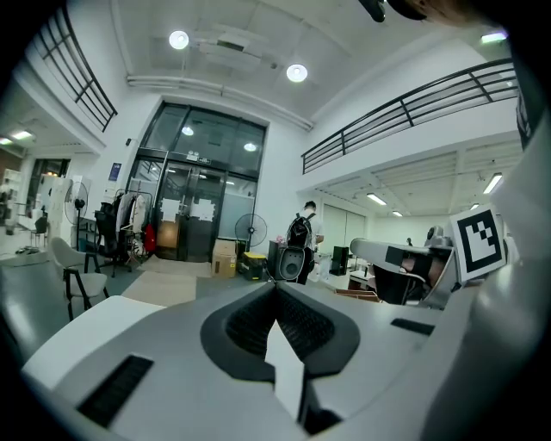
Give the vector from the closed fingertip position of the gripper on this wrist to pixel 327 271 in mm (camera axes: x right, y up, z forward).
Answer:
(1700, -1689, 3825)

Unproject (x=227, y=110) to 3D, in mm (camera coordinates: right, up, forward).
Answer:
(-1584, 3602, 3482)

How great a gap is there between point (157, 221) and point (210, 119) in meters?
3.574

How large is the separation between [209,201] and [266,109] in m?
3.584

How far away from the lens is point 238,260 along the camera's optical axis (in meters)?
3.326

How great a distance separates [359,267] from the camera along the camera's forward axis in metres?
5.215

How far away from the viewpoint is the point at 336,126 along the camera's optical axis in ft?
10.546

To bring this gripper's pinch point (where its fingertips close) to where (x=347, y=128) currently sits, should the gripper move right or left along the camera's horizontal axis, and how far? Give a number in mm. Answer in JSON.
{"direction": "right", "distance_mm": 1879}

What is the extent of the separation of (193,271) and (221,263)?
737 millimetres

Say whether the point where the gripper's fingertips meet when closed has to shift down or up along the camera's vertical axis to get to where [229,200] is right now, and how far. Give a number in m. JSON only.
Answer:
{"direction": "up", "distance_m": 0.584}

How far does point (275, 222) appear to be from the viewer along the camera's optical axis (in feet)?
13.041

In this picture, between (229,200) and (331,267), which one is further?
(331,267)

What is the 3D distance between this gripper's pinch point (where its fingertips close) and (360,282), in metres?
2.515

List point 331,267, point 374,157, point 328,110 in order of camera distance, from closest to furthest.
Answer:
1. point 374,157
2. point 328,110
3. point 331,267

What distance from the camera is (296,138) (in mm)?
4416

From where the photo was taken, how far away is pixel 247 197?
152.51 inches

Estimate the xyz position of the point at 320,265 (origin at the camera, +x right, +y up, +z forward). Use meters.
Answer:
(1.330, -1.385, 3.595)

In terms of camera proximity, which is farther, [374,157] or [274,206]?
[274,206]

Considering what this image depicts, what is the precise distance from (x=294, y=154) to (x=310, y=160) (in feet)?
2.156

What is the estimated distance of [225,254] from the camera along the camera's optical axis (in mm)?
2708

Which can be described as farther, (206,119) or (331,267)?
(331,267)

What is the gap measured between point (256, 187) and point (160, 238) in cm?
309.8

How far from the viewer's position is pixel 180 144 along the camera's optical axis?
307.6 cm

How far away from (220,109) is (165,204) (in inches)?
137.20

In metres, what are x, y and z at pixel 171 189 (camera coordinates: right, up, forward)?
(-2.775, 0.770, 2.929)

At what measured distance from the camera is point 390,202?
4178 millimetres

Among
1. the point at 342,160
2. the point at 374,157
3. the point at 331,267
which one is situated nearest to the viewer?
the point at 374,157
